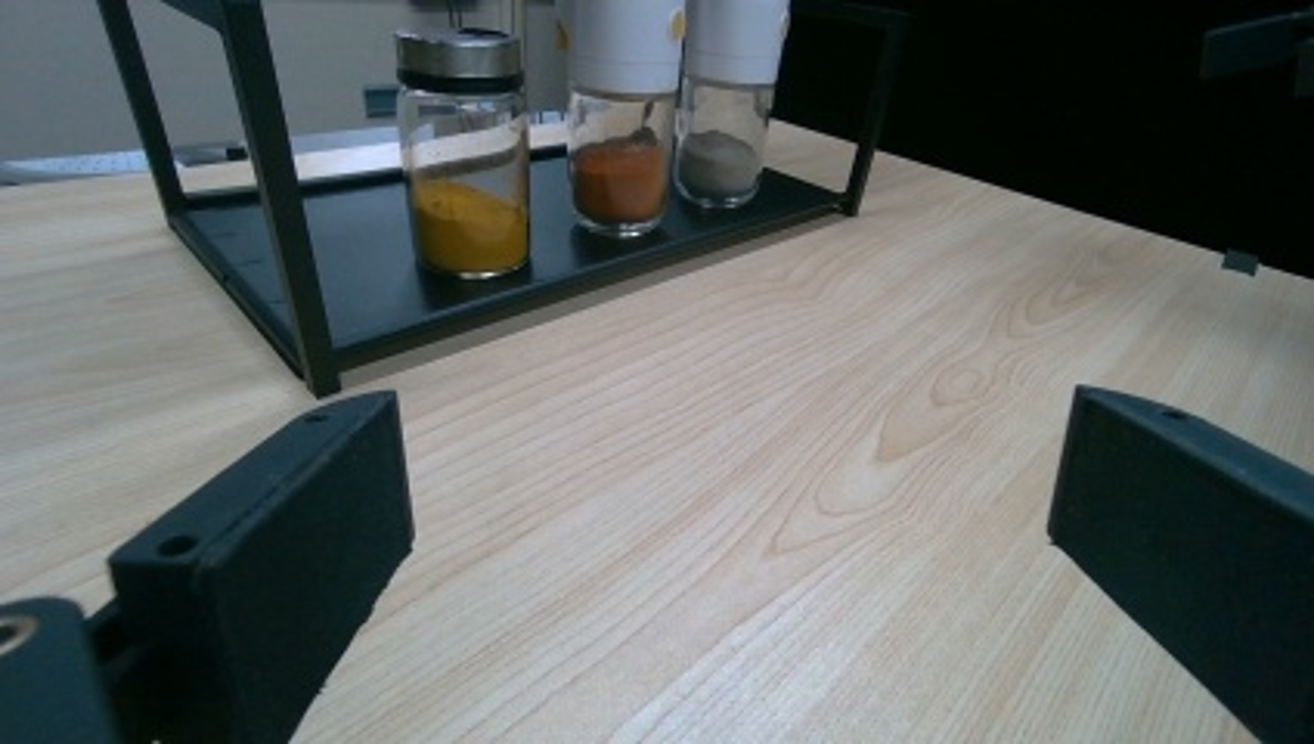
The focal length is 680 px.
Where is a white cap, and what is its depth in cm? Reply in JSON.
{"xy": [621, 35], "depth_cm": 36.1}
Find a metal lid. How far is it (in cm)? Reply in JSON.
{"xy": [463, 60], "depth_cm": 30.1}
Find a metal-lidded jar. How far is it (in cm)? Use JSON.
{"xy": [463, 131], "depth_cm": 31.9}
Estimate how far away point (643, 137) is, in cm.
39.6
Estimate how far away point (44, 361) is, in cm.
28.2
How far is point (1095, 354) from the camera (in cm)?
37.9
